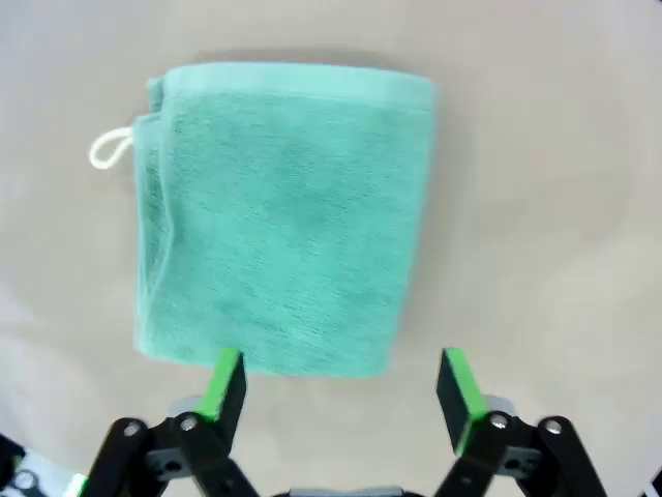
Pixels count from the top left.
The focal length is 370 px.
> Is the spot at (x=573, y=147) nearer to the camera than the spot at (x=594, y=335), or the other way round?
the spot at (x=573, y=147)
> does the camera sit more than 10 cm from the spot at (x=481, y=297)
True or false?
true
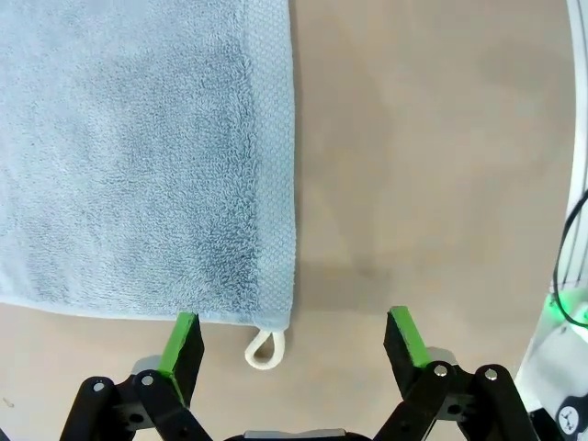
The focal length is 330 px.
> Is the spot at (x=523, y=364) nearer to the camera than the spot at (x=135, y=260), or the other way round?
the spot at (x=135, y=260)
> does the camera sit more than 5 cm from the spot at (x=343, y=60)
True or false?
true
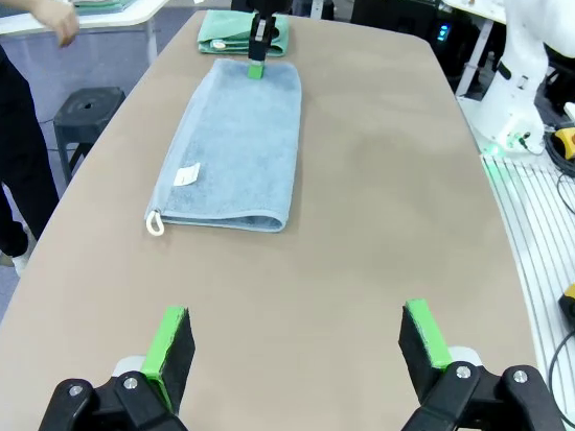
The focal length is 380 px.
> Is the spot at (x=166, y=19) nearer to the camera than the spot at (x=477, y=14), or the other way round?
the spot at (x=477, y=14)
> does the camera sit more than 30 cm from the spot at (x=107, y=229)
True or false?
true
